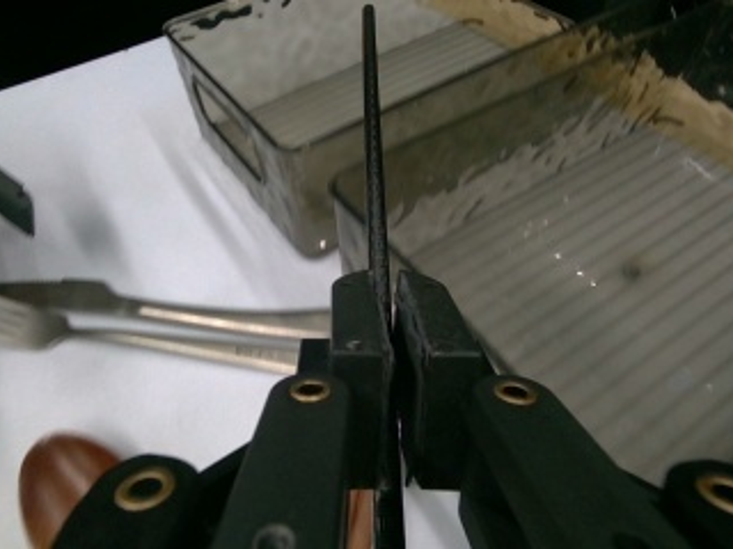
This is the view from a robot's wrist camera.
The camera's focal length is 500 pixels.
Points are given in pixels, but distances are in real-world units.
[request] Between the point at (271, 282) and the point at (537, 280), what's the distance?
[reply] 13.7 cm
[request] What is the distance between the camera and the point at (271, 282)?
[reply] 26.4 cm
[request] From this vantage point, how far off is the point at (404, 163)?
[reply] 21.8 cm
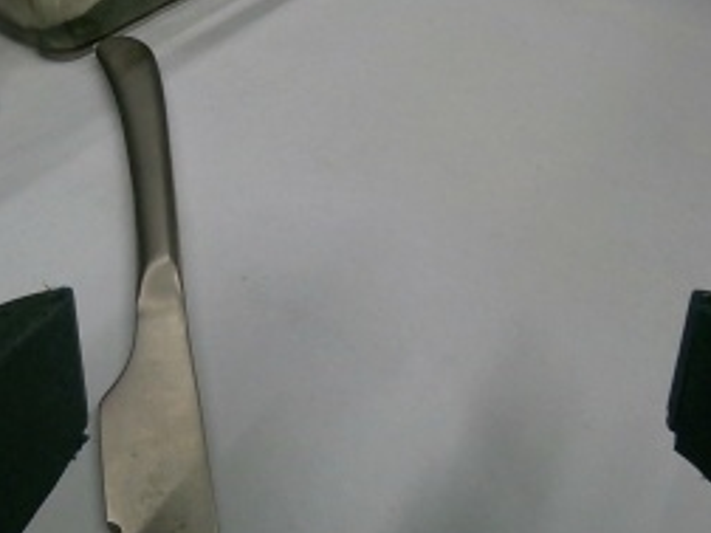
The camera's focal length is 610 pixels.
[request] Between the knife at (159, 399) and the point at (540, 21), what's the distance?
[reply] 22.9 cm
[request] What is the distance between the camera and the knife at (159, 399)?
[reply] 13.0 cm
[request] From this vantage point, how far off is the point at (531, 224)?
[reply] 18.5 cm
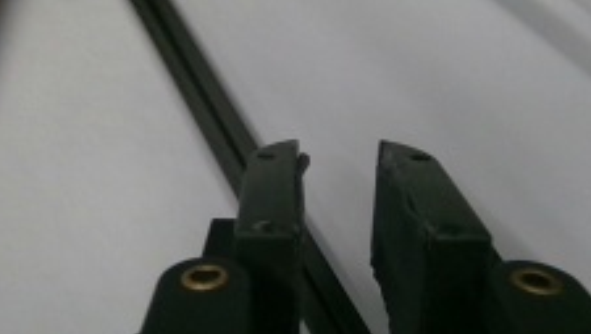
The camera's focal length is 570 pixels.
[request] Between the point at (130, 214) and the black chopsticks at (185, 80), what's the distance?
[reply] 3.7 cm
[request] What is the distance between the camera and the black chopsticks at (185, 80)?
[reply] 14.8 cm
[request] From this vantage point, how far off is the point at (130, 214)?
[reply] 13.6 cm
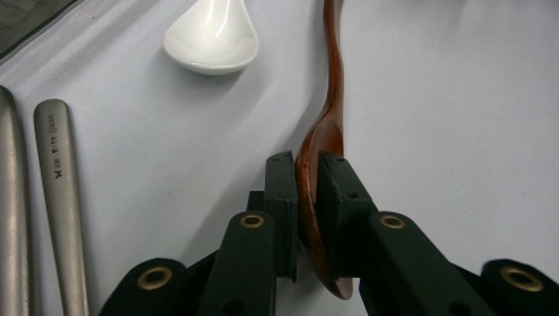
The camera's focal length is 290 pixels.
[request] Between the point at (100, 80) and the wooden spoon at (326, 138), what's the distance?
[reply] 10.6 cm
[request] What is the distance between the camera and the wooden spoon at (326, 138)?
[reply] 10.5 cm
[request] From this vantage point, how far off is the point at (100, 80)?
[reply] 13.0 cm
